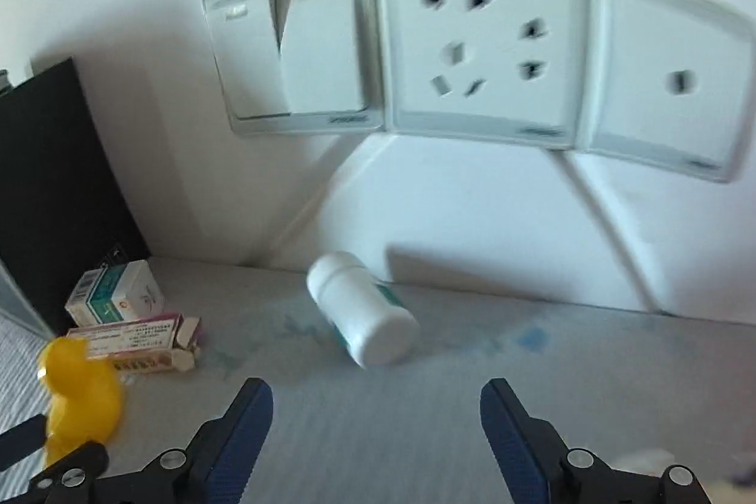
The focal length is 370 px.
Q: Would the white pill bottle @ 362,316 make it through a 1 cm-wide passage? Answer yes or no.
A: no
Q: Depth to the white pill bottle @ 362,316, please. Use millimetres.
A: Estimated at 150 mm.
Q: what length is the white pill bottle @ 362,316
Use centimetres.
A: I'd put the white pill bottle @ 362,316 at 6 cm.
